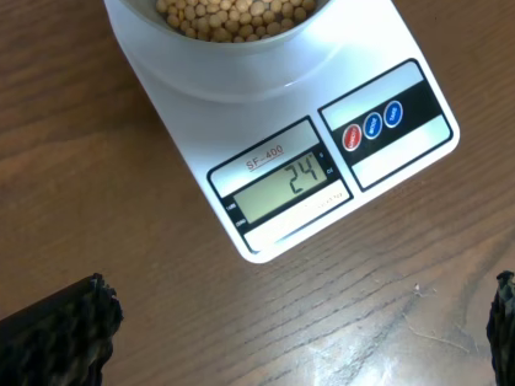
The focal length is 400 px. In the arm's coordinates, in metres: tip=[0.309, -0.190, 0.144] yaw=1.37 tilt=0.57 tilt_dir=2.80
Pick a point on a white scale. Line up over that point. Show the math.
White scale: pixel (296, 154)
Spot straight below the gripper: (282, 249)
Offset right in the picture ~ 0.007 m
Offset up in the picture ~ 0.055 m
Picture right, in the arm's axes = (cos(yaw), sin(yaw)) = (cos(1.37), sin(1.37)) = (0.199, 0.980)
Picture up, in the arm's axes = (-sin(yaw), cos(yaw)) = (-0.980, 0.199)
Move = offset right * picture right + offset up * picture up = 0.007 * (0.199, 0.980) + 0.055 * (-0.980, 0.199) = (-0.053, 0.018) m
New position = tip + move = (0.309, -0.190) + (-0.053, 0.018) = (0.256, -0.172) m
Length of the move = sqrt((-0.053)**2 + 0.018**2) = 0.056 m
Lined up to begin with (within 0.02 m)? 0.056 >= 0.02, so no
